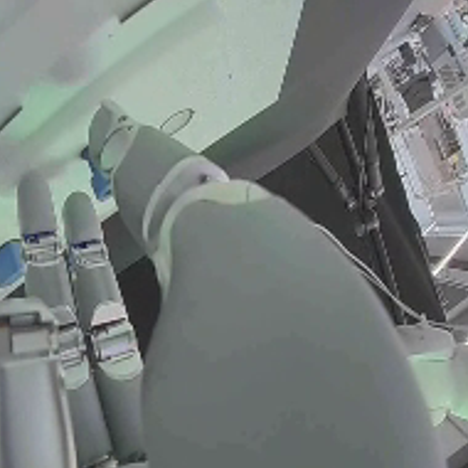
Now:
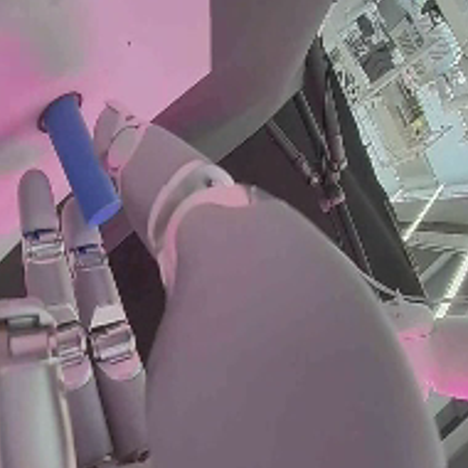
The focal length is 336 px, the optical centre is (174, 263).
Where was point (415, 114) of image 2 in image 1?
[452, 148]
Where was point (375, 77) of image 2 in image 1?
[415, 107]
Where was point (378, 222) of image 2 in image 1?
[408, 252]
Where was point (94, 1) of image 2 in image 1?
[217, 48]
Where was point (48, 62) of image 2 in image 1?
[175, 87]
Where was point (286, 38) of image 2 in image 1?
[339, 75]
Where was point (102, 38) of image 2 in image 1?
[213, 73]
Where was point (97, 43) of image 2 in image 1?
[209, 76]
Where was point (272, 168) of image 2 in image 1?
[312, 189]
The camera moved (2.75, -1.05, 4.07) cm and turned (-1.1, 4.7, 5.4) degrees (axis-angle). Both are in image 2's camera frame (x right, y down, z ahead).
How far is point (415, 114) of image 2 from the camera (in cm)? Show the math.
Match in image 1: (452, 148)
Lens distortion: too large to triangulate
Depth by eye ~ 287.1 cm
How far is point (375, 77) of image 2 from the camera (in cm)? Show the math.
Match in image 1: (415, 107)
Lens distortion: too large to triangulate
Depth by eye ~ 293.6 cm
